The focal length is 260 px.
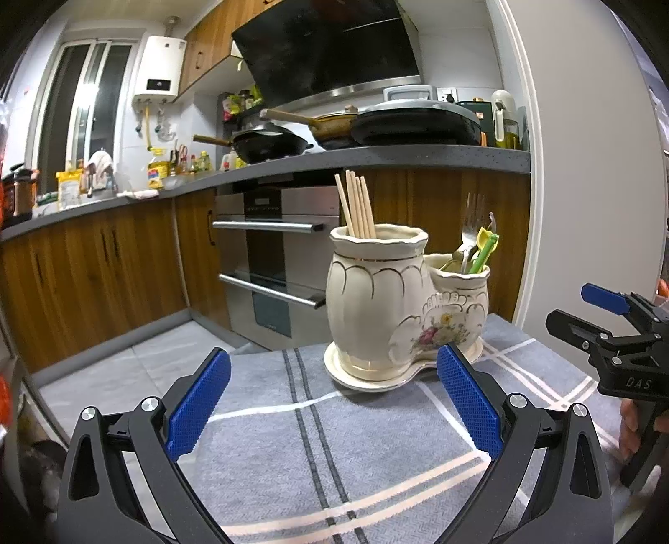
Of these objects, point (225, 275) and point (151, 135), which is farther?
point (151, 135)

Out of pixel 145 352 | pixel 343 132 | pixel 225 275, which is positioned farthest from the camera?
pixel 145 352

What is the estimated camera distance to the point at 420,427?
19.0 cm

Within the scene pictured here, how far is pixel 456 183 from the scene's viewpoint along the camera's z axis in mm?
453

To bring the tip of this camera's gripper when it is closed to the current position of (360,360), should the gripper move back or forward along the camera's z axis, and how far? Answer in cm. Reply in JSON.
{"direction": "forward", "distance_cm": 9.1}

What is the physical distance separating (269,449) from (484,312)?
234mm

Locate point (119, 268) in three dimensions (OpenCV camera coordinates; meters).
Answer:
(-1.080, -0.043, 0.957)

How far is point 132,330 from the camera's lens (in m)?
1.060

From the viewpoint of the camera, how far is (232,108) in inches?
51.32

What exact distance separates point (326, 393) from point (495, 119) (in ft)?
1.818

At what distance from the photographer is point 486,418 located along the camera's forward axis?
6.2 centimetres

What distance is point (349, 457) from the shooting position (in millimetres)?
165

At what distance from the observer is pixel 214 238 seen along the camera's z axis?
98.6 cm

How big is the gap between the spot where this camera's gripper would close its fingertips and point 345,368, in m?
0.123

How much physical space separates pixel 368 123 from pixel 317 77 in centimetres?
84.9

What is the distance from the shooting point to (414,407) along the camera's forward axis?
215 millimetres

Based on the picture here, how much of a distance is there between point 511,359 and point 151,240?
1479 mm

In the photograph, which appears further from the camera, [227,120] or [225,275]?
[227,120]

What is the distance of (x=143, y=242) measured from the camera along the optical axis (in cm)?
105.8

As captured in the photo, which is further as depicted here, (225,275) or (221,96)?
(221,96)

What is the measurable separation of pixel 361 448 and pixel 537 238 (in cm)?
38.1

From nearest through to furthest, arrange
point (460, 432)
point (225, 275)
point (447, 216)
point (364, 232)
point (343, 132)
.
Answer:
point (460, 432), point (364, 232), point (447, 216), point (343, 132), point (225, 275)

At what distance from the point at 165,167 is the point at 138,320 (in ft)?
3.243

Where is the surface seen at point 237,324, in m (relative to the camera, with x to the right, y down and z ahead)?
(-0.427, 0.210, 1.061)

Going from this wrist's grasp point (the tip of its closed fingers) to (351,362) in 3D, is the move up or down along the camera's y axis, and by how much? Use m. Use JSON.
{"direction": "down", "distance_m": 0.045}

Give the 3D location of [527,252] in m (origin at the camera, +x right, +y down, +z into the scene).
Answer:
(0.334, -0.042, 0.356)

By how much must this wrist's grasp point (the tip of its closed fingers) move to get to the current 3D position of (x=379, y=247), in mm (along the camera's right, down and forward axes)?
(33, -56, 55)
